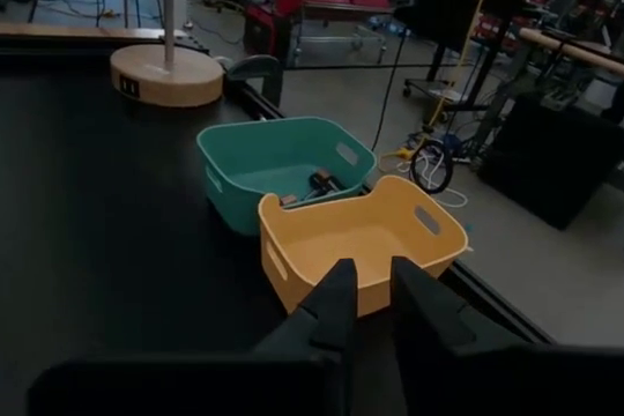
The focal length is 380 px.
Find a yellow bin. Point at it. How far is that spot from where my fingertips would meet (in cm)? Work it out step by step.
Where the fingertips would meet: pixel (366, 273), depth ≈ 10.9 cm
Yellow bin: pixel (361, 237), depth ≈ 35.3 cm
Ahead = object depth − fingertip depth = 35.3 − 10.9 = 24.4 cm
Right of the fingertips ≈ 1.9 cm
Down from the fingertips ≈ 0.8 cm
Total distance = √(ahead² + right² + down²) = √(24.4² + 1.9² + 0.8²) = 24.5 cm
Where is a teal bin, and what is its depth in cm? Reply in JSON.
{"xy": [311, 182], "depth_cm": 40.2}
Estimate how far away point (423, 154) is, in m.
2.223
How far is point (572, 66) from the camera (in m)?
2.305
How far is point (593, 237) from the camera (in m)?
2.133
